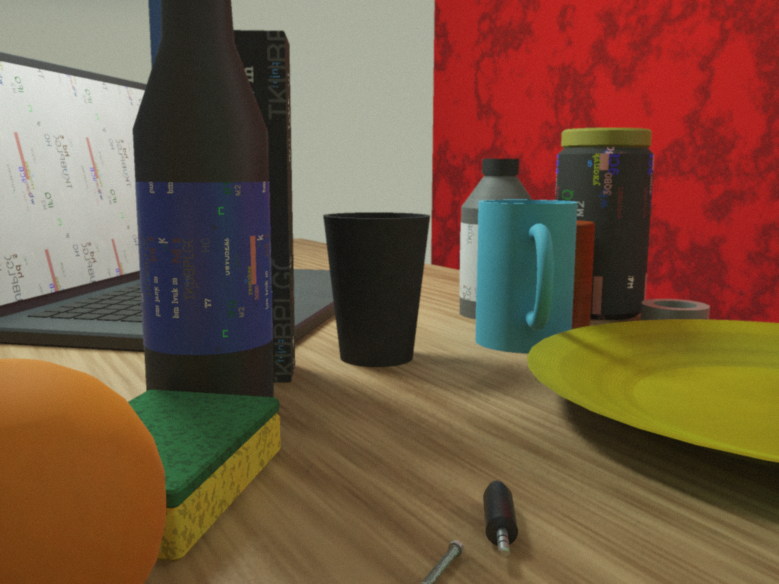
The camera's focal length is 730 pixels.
depth of the plug at x=500, y=517 (centimetres)	23.6
depth of the surface at x=329, y=238 (centimetres)	44.7
depth of the bolt at x=444, y=562 (centimetres)	22.1
depth of the surface at x=216, y=411 (centimetres)	29.4
